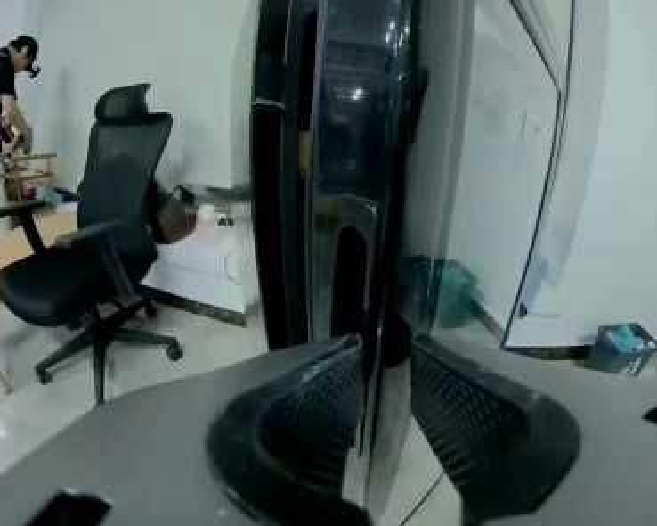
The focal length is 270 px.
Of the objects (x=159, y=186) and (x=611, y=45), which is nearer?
(x=611, y=45)

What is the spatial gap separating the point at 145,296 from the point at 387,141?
162.0 centimetres

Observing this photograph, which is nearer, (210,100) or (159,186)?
(210,100)

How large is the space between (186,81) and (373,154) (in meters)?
1.455

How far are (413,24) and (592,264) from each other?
1.198 m

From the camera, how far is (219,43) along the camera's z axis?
941 mm

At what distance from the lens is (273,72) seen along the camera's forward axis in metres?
0.131

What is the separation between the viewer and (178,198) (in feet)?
4.317

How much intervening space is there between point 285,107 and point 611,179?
1.116m

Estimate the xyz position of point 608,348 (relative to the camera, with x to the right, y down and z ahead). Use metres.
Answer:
(1.046, 0.411, 0.718)

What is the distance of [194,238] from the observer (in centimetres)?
122.1

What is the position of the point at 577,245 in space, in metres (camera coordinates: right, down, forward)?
(0.904, -0.019, 0.735)

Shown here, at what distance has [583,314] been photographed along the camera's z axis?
84.7cm

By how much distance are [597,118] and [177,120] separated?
1810 mm

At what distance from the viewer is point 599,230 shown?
0.684 metres

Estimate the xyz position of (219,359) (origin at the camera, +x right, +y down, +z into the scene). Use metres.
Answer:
(-0.465, 0.416, 1.159)

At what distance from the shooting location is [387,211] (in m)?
0.089

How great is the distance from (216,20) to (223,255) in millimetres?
1057

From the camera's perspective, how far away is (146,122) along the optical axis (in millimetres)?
945

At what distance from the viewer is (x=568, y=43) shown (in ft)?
1.827

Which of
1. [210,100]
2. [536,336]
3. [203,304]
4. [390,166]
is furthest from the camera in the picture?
[203,304]

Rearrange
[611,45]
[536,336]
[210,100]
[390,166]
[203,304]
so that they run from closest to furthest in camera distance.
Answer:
1. [390,166]
2. [611,45]
3. [536,336]
4. [210,100]
5. [203,304]
